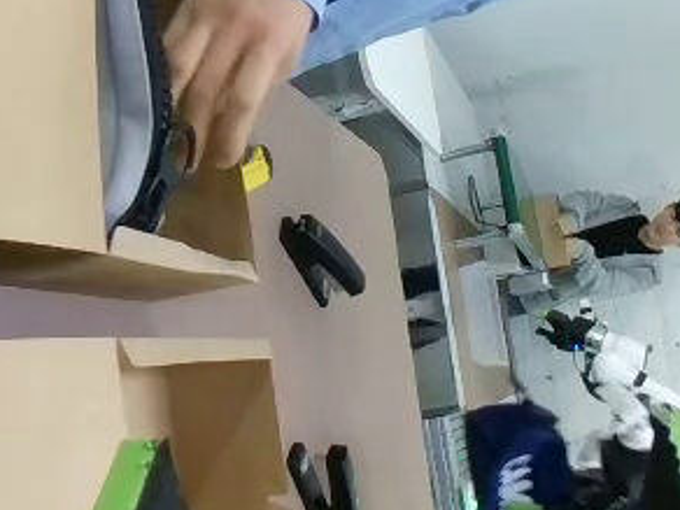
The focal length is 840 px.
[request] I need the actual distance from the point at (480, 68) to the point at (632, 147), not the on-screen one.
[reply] ~31.5 inches
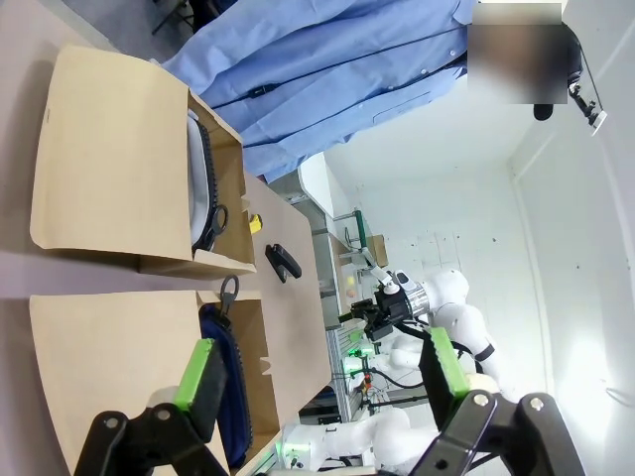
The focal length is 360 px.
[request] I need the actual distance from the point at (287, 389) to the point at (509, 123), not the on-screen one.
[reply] ~131.7 inches
